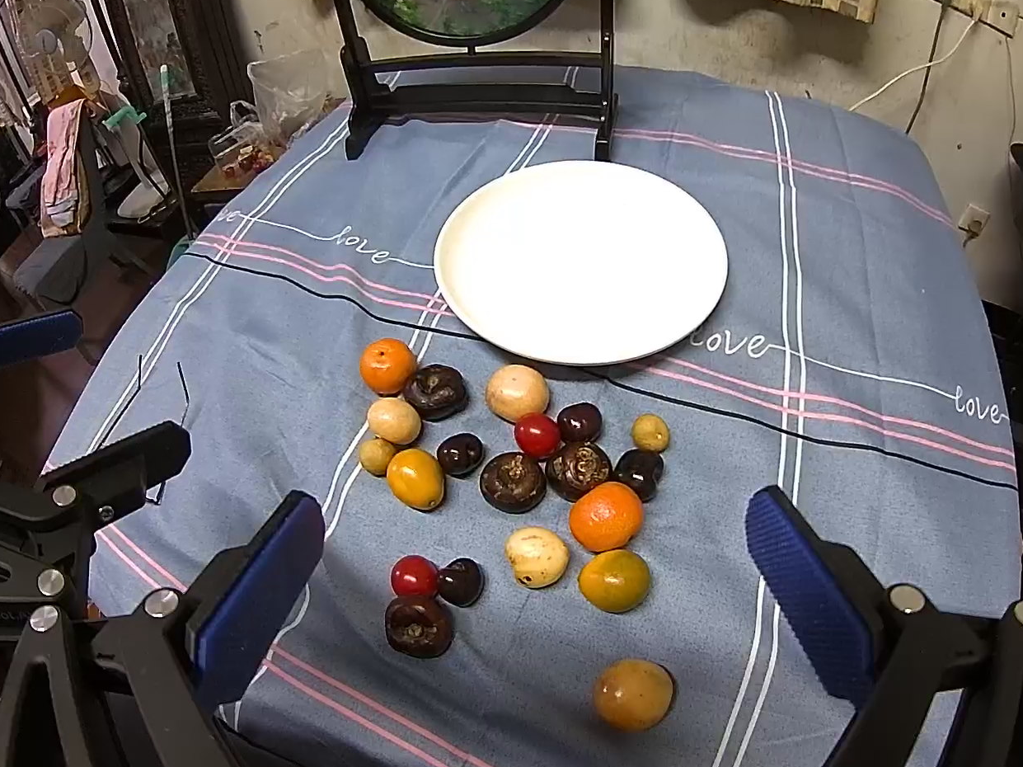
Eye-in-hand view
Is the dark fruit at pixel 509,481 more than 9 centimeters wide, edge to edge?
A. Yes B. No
B
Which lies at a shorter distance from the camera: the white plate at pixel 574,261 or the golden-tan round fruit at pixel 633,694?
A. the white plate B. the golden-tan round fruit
B
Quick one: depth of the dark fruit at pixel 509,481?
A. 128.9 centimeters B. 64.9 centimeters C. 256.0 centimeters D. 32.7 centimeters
D
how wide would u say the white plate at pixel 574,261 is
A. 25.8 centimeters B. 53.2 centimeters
A
